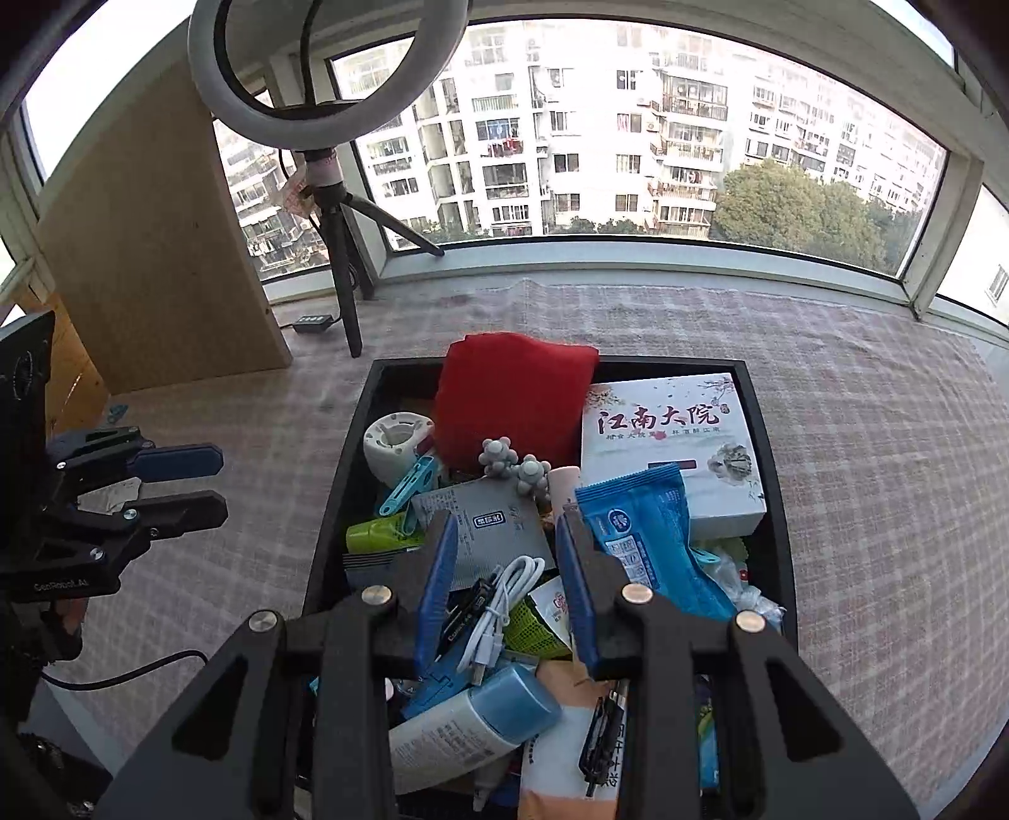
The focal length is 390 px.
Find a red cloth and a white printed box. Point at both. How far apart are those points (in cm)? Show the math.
Red cloth: pixel (511, 398), depth ≈ 26.2 cm
White printed box: pixel (670, 441), depth ≈ 24.2 cm
Gap in the image plane ≈ 10.9 cm
Depth gap = 26.2 - 24.2 = 2.0 cm
Straight-line distance = √(gap in the image plane² + depth gap²) = √(10.9² + 2.0²) = 11.1 cm
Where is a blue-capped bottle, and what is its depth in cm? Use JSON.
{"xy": [466, 725], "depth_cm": 14.7}
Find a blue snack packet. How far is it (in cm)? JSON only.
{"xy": [650, 543], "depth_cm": 19.7}
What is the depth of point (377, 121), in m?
0.22
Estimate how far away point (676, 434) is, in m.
0.24
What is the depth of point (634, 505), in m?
0.21
